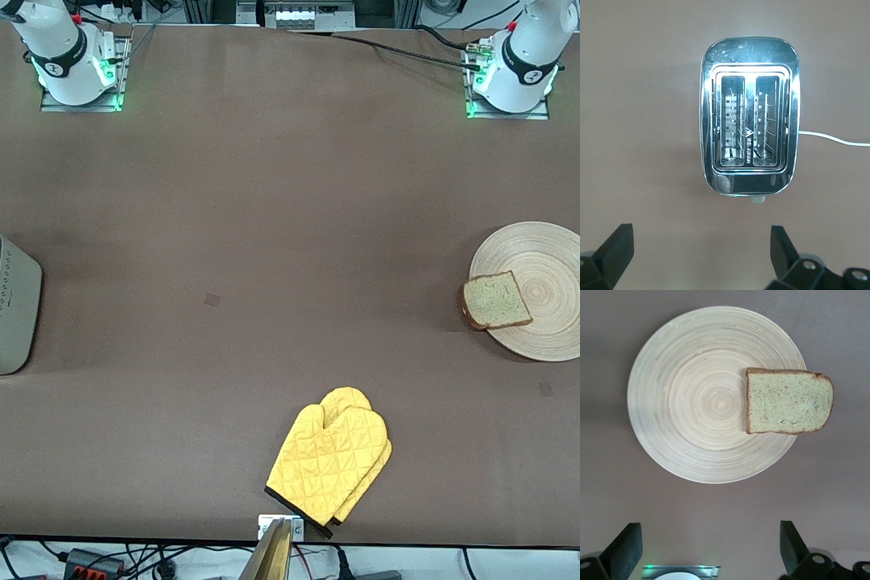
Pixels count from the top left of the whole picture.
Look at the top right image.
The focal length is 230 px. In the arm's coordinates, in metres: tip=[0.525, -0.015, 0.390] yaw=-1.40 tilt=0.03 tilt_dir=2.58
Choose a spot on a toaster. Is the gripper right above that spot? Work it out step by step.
Toaster: at (748, 114)
Going straight down, the gripper lands at: (714, 164)
Gap right in the picture ≈ 0.054 m
Gap up in the picture ≈ 0.077 m
Picture right, in the arm's axes = (cos(yaw), sin(yaw)) = (cos(-1.40), sin(-1.40)) = (0.170, -0.985)
Picture up, in the arm's axes = (-sin(yaw), cos(yaw)) = (0.985, 0.170)
Move = gap right × picture right + gap up × picture up = 0.054 × (0.170, -0.985) + 0.077 × (0.985, 0.170) = (0.085, -0.040) m
New position = tip + move = (0.525, -0.015) + (0.085, -0.040) = (0.610, -0.055) m
Length of the move = √(0.085² + (-0.040)²) = 0.094 m
Lined up (within 0.02 m)? 0.094 ≥ 0.02, so no
